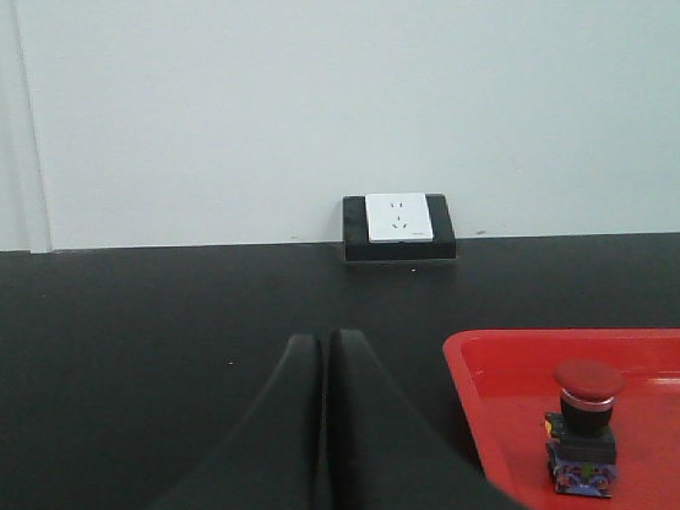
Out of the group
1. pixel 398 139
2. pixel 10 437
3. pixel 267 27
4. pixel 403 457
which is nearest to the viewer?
pixel 403 457

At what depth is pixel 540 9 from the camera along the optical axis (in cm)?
79.7

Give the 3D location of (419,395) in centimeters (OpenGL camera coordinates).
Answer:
(6.4, -11.3, -49.8)

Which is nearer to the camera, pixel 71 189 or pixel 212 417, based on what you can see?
pixel 212 417

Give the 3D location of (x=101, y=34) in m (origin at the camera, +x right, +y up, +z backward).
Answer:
(-0.316, 0.291, -0.785)

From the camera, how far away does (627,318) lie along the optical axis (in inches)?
25.10

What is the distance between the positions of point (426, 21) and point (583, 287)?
1.295 ft

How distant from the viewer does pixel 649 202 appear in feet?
2.934

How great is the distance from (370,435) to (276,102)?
78.4 centimetres

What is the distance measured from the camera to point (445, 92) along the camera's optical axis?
2.721ft

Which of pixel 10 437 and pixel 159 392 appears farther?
pixel 159 392

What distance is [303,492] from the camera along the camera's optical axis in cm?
6.9

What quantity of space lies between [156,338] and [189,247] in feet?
0.975

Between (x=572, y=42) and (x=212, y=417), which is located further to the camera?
(x=572, y=42)

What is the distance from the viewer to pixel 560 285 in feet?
2.366

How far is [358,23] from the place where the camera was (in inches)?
31.28

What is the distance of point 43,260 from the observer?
0.831 metres

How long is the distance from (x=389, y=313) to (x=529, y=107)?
1.276ft

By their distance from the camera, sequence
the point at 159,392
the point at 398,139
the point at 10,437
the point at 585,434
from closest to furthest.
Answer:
the point at 585,434 → the point at 10,437 → the point at 159,392 → the point at 398,139

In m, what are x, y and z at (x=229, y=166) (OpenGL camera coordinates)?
(-0.156, 0.126, -0.851)

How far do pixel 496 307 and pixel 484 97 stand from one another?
1.061ft

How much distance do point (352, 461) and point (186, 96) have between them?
80.0cm

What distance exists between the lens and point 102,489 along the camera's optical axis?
0.399 m
